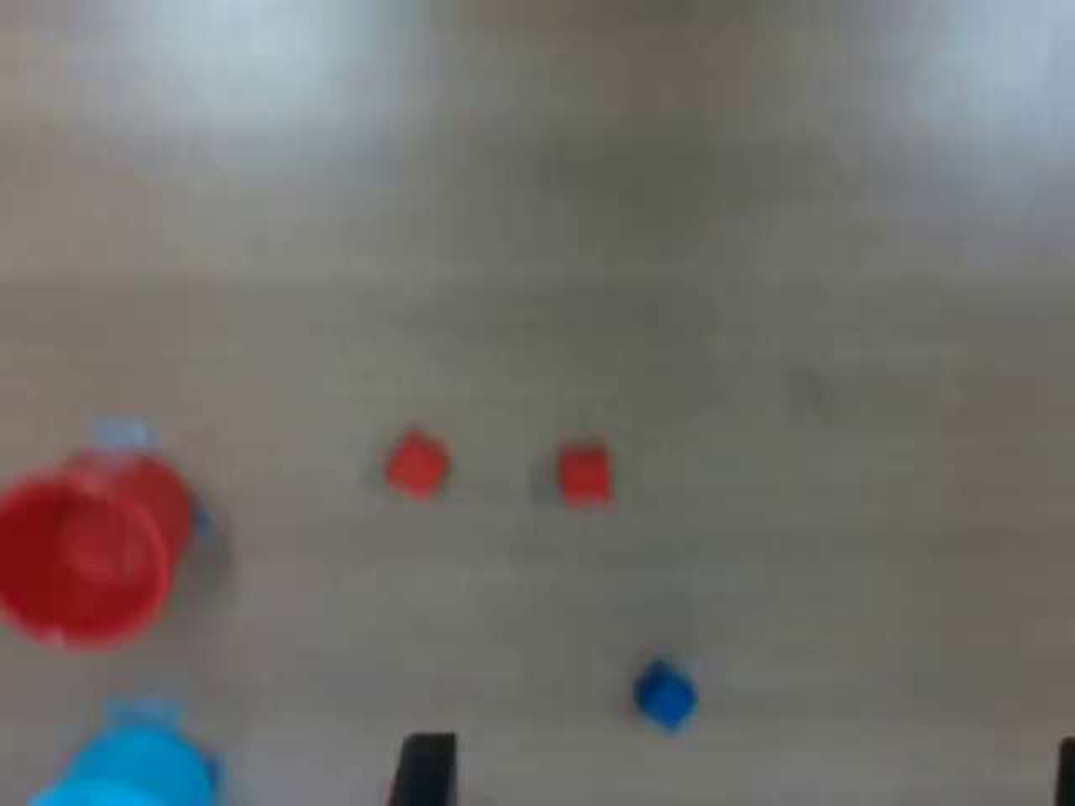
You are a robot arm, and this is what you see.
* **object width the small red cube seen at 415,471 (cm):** 3.2
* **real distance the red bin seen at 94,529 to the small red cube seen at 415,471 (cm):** 18.3
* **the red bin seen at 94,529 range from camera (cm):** 57.1
